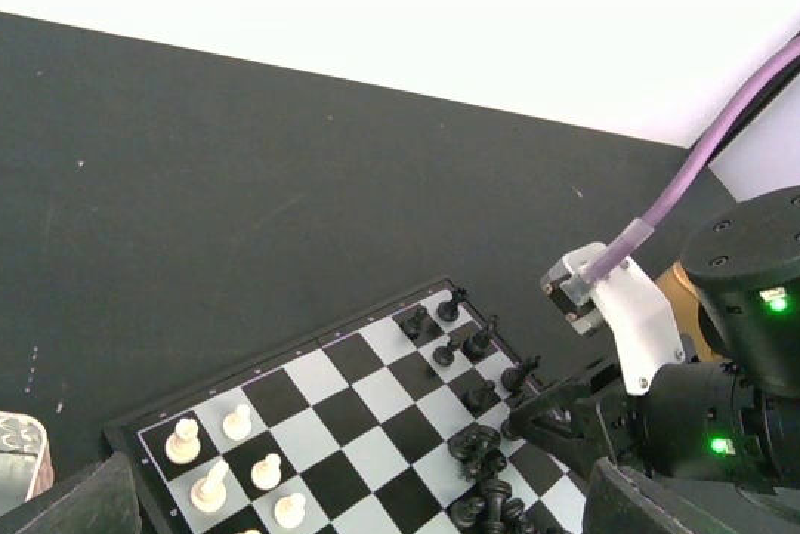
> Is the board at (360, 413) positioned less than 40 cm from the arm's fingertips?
yes
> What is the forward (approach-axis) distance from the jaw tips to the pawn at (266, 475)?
163 mm
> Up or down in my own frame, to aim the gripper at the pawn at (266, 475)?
down
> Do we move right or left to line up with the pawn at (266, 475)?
left
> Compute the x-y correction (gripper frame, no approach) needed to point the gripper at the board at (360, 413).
4 mm to the left; 153 mm down
